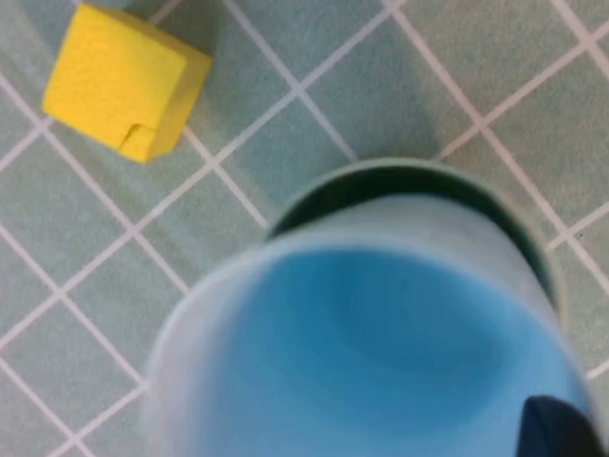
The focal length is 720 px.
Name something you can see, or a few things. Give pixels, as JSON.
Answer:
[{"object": "blue cup", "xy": [365, 373]}]

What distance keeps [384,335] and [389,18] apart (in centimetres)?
11.8

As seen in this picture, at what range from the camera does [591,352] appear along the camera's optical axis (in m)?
0.297

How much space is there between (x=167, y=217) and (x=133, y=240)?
18 mm

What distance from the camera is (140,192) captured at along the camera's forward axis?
0.982 feet

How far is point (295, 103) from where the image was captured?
0.931 ft

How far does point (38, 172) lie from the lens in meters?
0.302

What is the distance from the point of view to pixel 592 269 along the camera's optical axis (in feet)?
0.946

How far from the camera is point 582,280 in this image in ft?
0.950

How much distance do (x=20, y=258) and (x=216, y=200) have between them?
91 mm

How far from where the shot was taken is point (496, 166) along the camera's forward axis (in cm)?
28.1

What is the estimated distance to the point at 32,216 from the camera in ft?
1.008

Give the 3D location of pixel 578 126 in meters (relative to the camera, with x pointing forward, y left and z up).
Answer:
(0.275, -0.102, 0.038)

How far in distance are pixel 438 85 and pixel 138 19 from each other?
0.115 m

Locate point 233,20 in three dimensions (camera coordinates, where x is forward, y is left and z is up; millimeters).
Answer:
(279, 27, 79)
